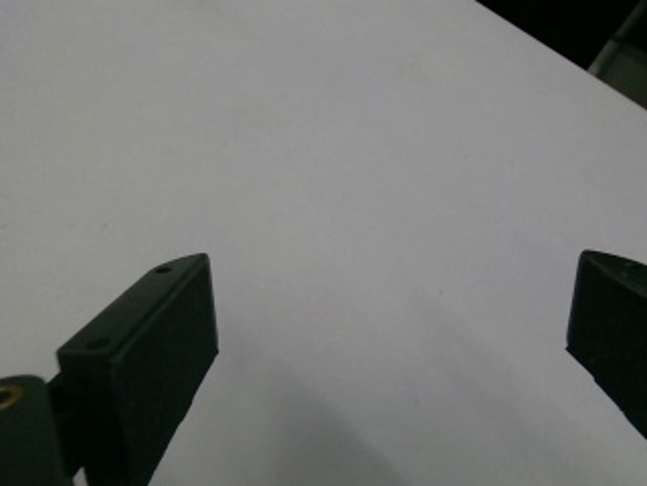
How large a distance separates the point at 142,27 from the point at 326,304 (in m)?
0.191

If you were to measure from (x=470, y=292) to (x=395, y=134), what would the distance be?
0.333 feet

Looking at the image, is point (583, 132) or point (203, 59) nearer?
point (203, 59)

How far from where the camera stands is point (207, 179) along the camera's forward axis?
0.611ft

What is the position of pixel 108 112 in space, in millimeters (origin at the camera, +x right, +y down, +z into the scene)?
(-93, -57, 198)

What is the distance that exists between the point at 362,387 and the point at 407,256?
0.205 feet

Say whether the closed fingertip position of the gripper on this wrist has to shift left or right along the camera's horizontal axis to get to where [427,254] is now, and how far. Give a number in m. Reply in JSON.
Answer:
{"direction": "right", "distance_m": 0.028}

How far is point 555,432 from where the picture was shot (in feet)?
0.486

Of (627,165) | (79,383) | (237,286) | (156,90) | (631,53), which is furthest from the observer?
(631,53)

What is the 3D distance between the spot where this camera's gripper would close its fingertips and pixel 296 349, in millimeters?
53

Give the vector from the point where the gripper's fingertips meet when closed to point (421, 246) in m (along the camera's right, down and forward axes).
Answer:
(0.026, -0.005, 0.078)

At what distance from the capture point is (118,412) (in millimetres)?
64

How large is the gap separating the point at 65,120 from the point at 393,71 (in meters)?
0.187

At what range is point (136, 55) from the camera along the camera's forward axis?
0.229 m

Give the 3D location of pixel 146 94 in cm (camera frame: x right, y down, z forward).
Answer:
(-8.2, -6.9, 21.1)

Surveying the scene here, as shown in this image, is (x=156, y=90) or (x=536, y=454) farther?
(x=156, y=90)

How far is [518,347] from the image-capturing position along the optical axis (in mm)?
167

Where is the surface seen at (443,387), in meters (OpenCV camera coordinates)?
(0.042, 0.050, 0.150)

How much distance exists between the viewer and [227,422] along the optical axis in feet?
0.421

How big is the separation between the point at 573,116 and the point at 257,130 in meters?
0.234

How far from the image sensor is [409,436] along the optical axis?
5.38 inches

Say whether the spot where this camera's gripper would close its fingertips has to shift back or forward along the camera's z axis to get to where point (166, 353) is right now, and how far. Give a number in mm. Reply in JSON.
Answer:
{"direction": "back", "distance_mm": 35}

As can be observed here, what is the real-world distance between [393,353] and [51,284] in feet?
0.372

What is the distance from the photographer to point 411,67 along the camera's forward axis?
0.290 m

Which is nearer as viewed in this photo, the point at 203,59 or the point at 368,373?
the point at 368,373

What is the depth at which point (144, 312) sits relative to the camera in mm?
73

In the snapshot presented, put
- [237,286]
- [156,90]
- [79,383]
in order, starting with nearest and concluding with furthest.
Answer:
[79,383]
[237,286]
[156,90]
